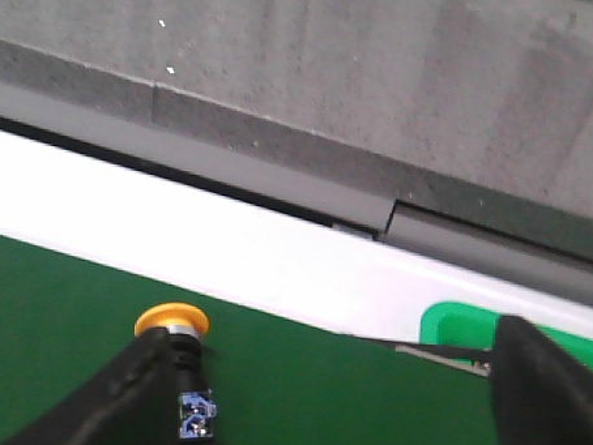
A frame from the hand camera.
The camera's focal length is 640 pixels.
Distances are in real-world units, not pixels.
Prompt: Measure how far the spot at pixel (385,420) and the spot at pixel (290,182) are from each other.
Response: 25.6 cm.

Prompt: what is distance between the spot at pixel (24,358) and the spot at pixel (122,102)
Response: 26.1 cm.

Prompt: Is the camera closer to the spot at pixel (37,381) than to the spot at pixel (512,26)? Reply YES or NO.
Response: YES.

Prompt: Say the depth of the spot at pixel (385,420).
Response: 36.1 cm.

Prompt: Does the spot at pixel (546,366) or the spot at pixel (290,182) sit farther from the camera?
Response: The spot at pixel (290,182).

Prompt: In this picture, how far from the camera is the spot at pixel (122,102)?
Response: 54.8 cm.

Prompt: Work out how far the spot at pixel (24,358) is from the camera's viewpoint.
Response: 35.1 cm.

